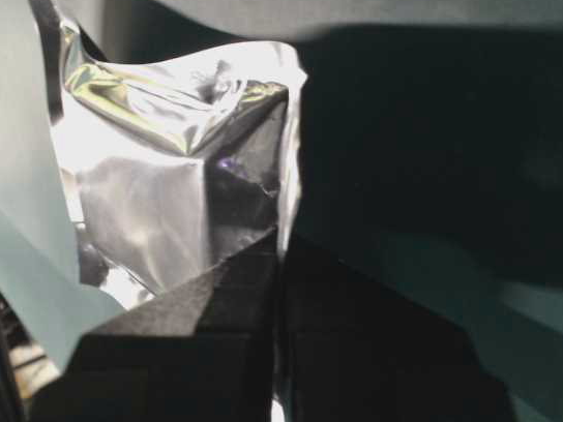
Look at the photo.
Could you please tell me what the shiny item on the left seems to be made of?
It seems to be made of metallic foil or a foil-like plastic film.
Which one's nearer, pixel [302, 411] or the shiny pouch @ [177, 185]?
pixel [302, 411]
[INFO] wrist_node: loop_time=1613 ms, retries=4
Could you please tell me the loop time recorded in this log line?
1613 ms
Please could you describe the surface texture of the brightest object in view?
Its surface is creased and wrinkled, with smooth glossy patches in between.
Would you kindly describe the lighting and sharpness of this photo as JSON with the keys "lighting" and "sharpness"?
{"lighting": "uneven, with bright highlights and deep shadows", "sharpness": "somewhat soft"}
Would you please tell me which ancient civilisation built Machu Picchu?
Machu Picchu was built by the Inca civilisation in the 15th century.
